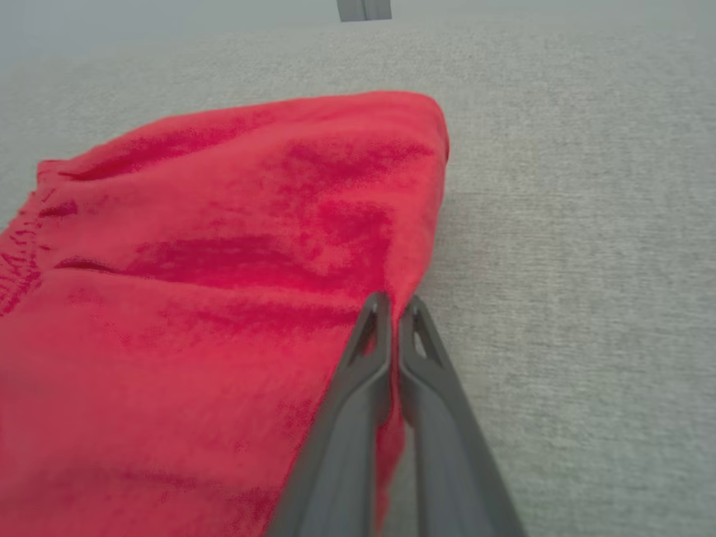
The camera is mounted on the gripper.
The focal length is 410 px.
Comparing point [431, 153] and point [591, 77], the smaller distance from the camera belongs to point [431, 153].
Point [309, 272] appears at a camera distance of 12.1 centimetres.
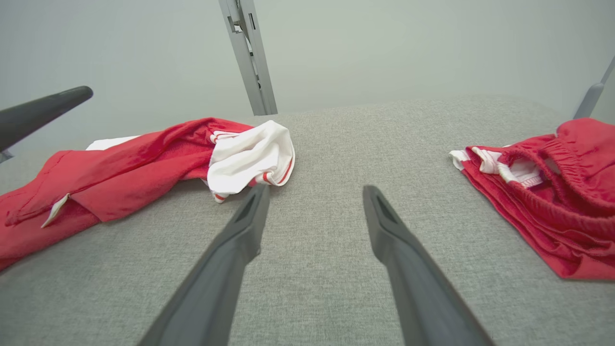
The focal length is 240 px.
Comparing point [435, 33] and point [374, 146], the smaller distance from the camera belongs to point [374, 146].
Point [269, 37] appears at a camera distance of 58.9 centimetres.
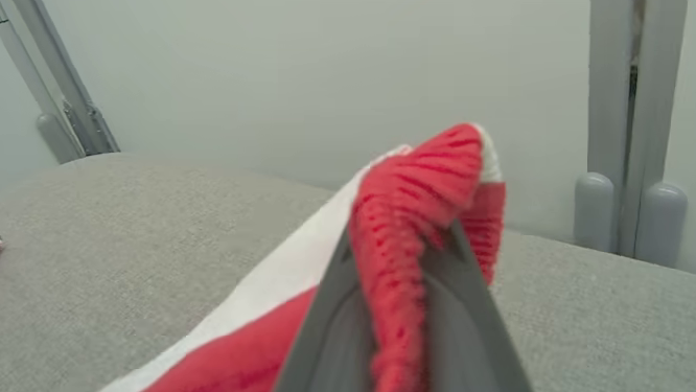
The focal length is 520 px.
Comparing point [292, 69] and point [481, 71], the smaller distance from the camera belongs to point [481, 71].
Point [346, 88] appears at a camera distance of 65.1 centimetres.
